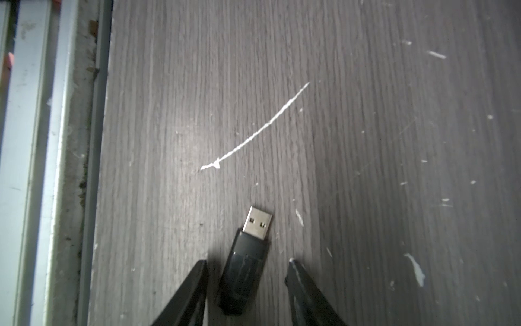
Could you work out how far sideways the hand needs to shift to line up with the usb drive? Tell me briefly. Roughly 4 millimeters left.
